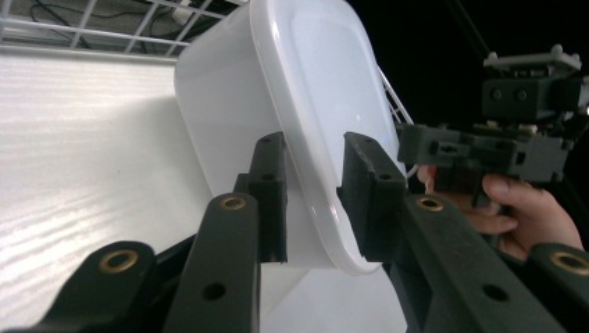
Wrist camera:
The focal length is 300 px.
what is distance of the spot at pixel 228,283 to the camera
[1] 0.5 inches [2] 1.0 inches [3] 0.2 inches [4] 2.0 inches
4
what is distance of the spot at pixel 71,144 to the camera
[1] 18.7 inches [2] 3.8 inches [3] 11.0 inches [4] 6.5 inches
3
what is distance of the spot at pixel 504,72 to the camera
[1] 23.4 inches [2] 6.1 inches [3] 9.5 inches [4] 14.9 inches
3
what is distance of the spot at pixel 372,204 to the camera
[1] 3.3 inches [2] 5.7 inches
1
what is distance of the spot at pixel 485,204 to the camera
[1] 8.6 inches [2] 5.1 inches [3] 3.0 inches [4] 1.8 inches
1
